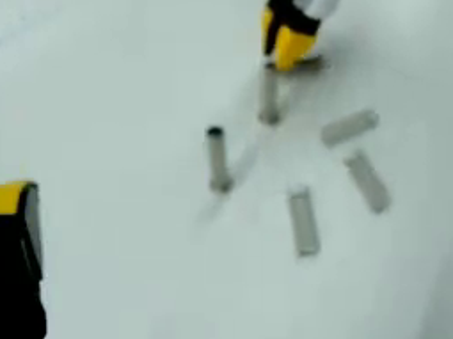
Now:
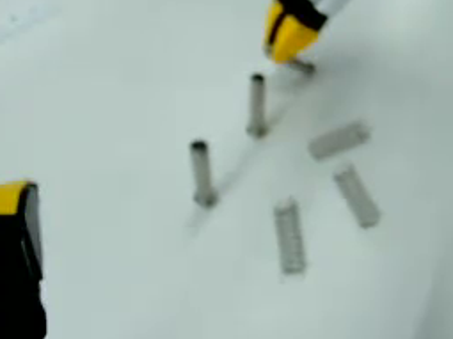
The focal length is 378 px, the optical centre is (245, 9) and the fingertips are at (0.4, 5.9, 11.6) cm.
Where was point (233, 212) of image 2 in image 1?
[247, 197]
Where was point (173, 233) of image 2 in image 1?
[186, 219]
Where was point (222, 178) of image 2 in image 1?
[237, 164]
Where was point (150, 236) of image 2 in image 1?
[164, 224]
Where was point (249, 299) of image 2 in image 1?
[260, 284]
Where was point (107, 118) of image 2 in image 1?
[118, 109]
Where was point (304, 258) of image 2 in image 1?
[317, 241]
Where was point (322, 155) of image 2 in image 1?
[333, 141]
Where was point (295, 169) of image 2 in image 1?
[307, 155]
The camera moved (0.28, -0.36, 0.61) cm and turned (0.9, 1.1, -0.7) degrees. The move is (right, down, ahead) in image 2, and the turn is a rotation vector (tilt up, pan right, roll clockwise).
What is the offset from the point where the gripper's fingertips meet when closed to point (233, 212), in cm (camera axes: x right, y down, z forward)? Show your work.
In image 1: (247, 197)
Lens distortion: too large to triangulate
Estimated depth: about 23.2 cm
Right of the camera: about -0.8 cm
Down from the camera: about 13.9 cm
From the fingertips = (right, down, depth) - fingertips = (-0.8, 13.9, 23.2) - (0.4, 5.9, 11.6) = (-1.2, 8.0, 11.6) cm
Between the fingers? no
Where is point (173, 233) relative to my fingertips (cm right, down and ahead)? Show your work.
In image 1: (186, 219)
Lens distortion: too large to triangulate
Estimated depth: about 21.3 cm
Right of the camera: about -4.7 cm
Down from the camera: about 14.7 cm
From the fingertips = (right, down, depth) - fingertips = (-4.7, 14.7, 21.3) - (0.4, 5.9, 11.6) = (-5.1, 8.8, 9.7) cm
Between the fingers? no
